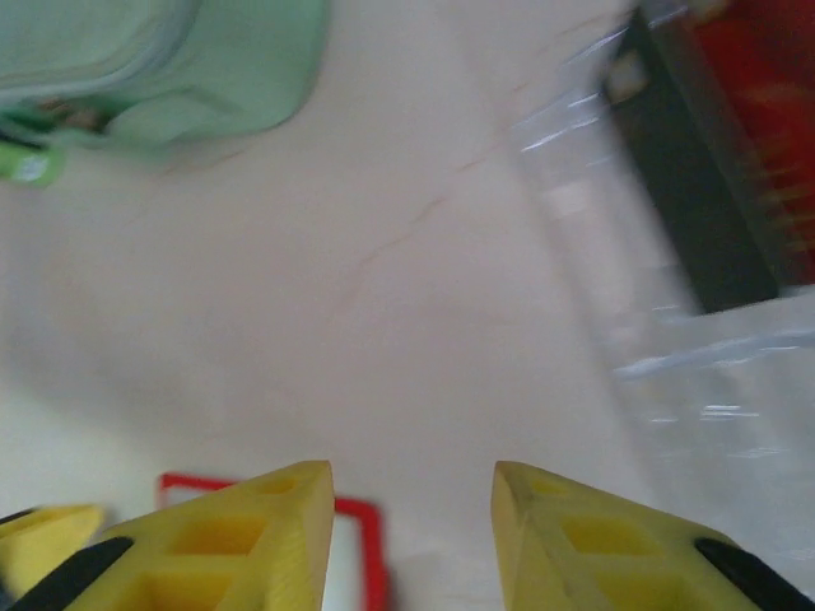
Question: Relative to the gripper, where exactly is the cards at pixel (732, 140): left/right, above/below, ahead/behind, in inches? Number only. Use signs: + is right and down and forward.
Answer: (3.1, -2.1, 2.3)

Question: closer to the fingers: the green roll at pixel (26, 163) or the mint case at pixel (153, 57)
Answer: mint case

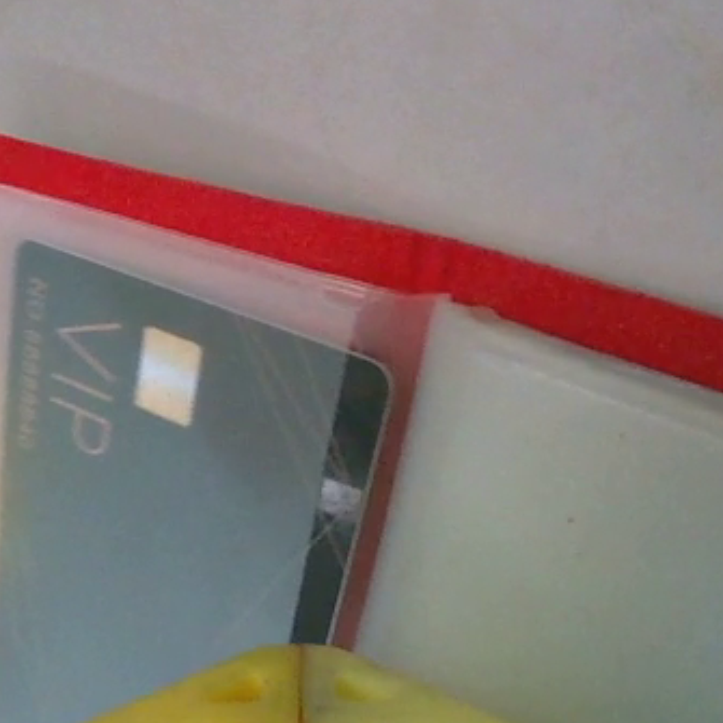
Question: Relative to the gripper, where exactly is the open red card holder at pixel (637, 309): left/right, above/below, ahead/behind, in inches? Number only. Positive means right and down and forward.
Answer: (1.3, -1.7, 0.2)

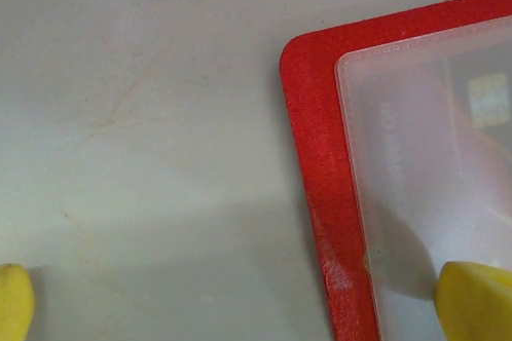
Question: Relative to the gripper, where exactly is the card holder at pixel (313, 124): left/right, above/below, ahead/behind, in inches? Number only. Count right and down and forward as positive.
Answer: (0.7, -1.3, 0.6)

